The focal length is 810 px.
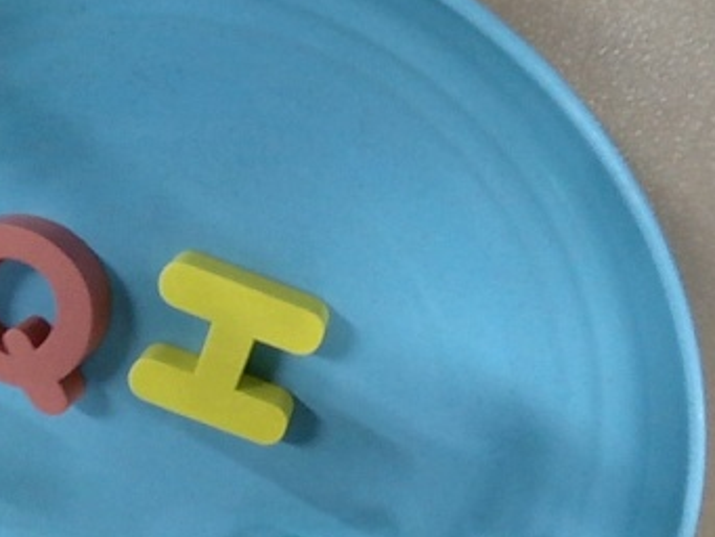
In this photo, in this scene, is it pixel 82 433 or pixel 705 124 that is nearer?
pixel 705 124

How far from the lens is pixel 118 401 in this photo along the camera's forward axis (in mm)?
163

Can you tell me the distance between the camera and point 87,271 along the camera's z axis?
0.495ft

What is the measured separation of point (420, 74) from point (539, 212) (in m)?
0.03

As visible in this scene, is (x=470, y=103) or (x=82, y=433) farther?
(x=82, y=433)

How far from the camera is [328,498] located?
165mm

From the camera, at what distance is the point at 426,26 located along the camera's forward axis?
0.13m

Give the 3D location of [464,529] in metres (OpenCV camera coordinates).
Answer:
(0.022, 0.053, 0.164)

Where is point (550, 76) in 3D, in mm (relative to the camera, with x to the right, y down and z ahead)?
(28, -28, 118)

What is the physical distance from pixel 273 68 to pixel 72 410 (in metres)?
0.08

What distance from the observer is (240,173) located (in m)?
0.15

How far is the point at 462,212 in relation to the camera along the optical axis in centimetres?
14.6

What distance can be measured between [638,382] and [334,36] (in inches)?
3.15

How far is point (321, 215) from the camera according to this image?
14.9 centimetres

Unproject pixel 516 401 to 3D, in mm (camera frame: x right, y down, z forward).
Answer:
(31, 26, 156)

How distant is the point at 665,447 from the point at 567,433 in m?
0.02

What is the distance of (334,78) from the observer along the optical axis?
5.55 inches

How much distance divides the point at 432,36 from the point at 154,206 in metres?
0.06

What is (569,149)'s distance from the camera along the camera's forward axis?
0.13 metres

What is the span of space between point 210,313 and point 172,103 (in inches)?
1.50
